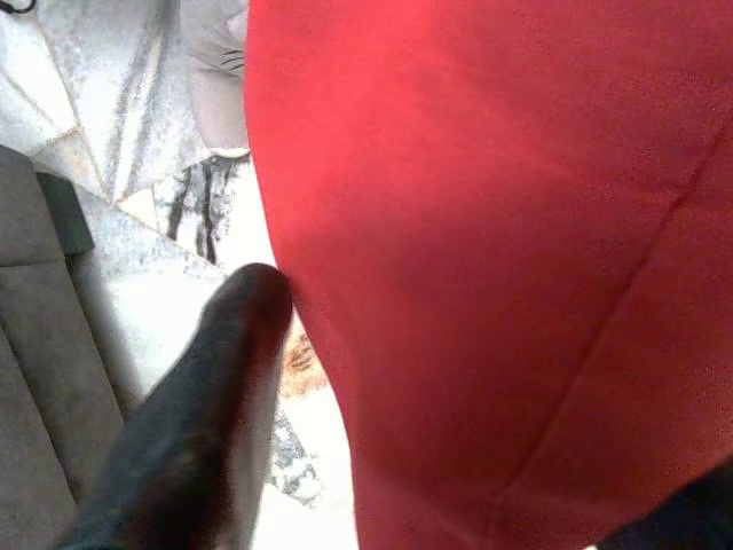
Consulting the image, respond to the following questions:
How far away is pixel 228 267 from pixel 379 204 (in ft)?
2.299

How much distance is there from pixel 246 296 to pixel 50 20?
0.916 meters

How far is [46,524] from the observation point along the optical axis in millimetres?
536

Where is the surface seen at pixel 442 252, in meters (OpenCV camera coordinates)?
(0.009, -0.003, 0.062)

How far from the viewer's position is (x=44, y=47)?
756 mm

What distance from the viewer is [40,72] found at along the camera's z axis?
76.4 centimetres

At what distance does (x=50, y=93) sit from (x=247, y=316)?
2.951ft

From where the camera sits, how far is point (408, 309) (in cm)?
6.6

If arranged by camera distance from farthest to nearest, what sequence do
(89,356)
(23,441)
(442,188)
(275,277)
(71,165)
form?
(71,165) > (89,356) > (23,441) > (275,277) > (442,188)

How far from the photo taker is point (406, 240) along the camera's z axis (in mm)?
64

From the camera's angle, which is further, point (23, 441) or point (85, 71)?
point (85, 71)

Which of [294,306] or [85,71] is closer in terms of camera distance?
[294,306]

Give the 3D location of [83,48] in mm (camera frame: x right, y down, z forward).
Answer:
(-459, -357, 742)

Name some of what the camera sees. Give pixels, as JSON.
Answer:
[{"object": "red pillow", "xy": [494, 265]}]

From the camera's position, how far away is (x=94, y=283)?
79.0cm

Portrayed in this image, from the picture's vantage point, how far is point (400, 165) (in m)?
0.066

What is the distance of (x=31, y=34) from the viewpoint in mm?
758
